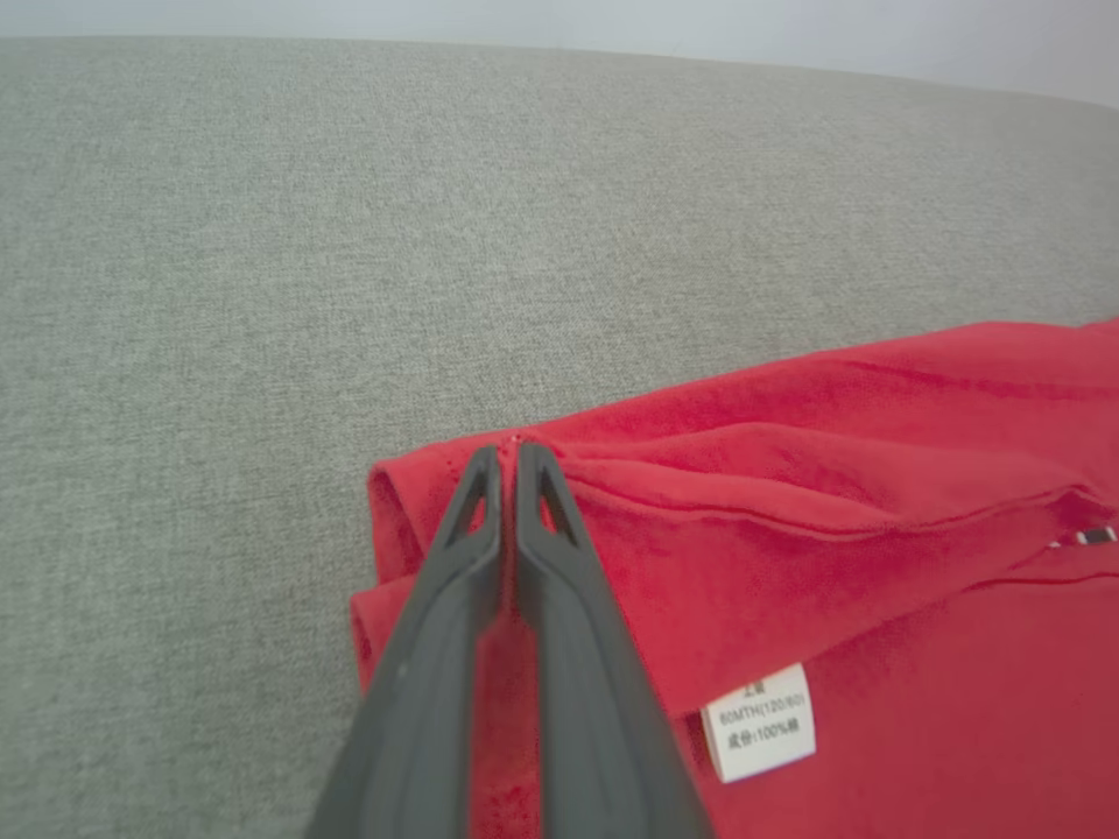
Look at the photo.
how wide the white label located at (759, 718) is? 16 millimeters.
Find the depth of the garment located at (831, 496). 129 millimeters.
